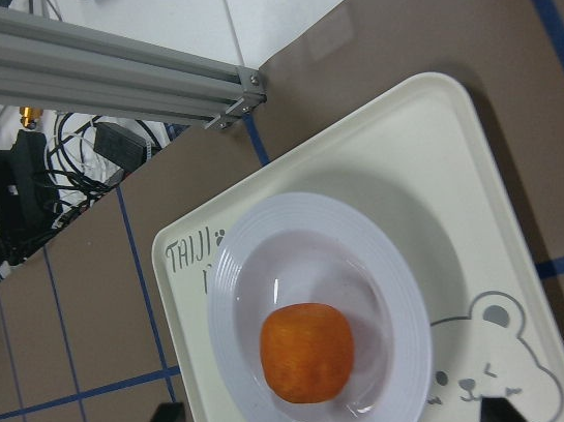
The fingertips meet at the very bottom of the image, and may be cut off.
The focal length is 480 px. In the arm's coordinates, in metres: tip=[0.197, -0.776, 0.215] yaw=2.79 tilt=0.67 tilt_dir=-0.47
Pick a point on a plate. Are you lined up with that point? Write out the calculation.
Plate: pixel (302, 246)
Where the gripper would land, going straight down: (500, 317)
Gap right in the image ~ -0.161 m
Gap up in the image ~ 0.045 m
Image right, in the arm's axes = (cos(yaw), sin(yaw)) = (cos(2.79), sin(2.79)) = (-0.939, 0.344)
Image up, in the arm's axes = (-sin(yaw), cos(yaw)) = (-0.344, -0.939)
Move = gap right * image right + gap up * image up = -0.161 * (-0.939, 0.344) + 0.045 * (-0.344, -0.939) = (0.136, -0.098) m
Target = tip + move = (0.197, -0.776) + (0.136, -0.098) = (0.333, -0.874) m
Distance to move = sqrt(0.136**2 + (-0.098)**2) = 0.168 m
Lined up (within 0.02 m)? 0.168 >= 0.02, so no
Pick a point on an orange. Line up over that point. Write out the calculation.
Orange: pixel (306, 340)
Where the gripper would land, going straight down: (500, 317)
Gap right in the image ~ -0.114 m
Gap up in the image ~ -0.018 m
Image right, in the arm's axes = (cos(yaw), sin(yaw)) = (cos(2.79), sin(2.79)) = (-0.939, 0.344)
Image up, in the arm's axes = (-sin(yaw), cos(yaw)) = (-0.344, -0.939)
Move = gap right * image right + gap up * image up = -0.114 * (-0.939, 0.344) + (-0.018) * (-0.344, -0.939) = (0.113, -0.022) m
Target = tip + move = (0.197, -0.776) + (0.113, -0.022) = (0.310, -0.798) m
Distance to move = sqrt(0.113**2 + (-0.022)**2) = 0.115 m
Lined up before moving (within 0.02 m)? 0.115 >= 0.02, so no
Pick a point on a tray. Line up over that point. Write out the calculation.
Tray: pixel (408, 159)
Where the gripper would land, going straight down: (500, 317)
Gap right in the image ~ -0.061 m
Gap up in the image ~ 0.110 m
Image right, in the arm's axes = (cos(yaw), sin(yaw)) = (cos(2.79), sin(2.79)) = (-0.939, 0.344)
Image up, in the arm's axes = (-sin(yaw), cos(yaw)) = (-0.344, -0.939)
Move = gap right * image right + gap up * image up = -0.061 * (-0.939, 0.344) + 0.110 * (-0.344, -0.939) = (0.019, -0.124) m
Target = tip + move = (0.197, -0.776) + (0.019, -0.124) = (0.216, -0.900) m
Distance to move = sqrt(0.019**2 + (-0.124)**2) = 0.125 m
Lined up before moving (within 0.02 m)? 0.125 >= 0.02, so no
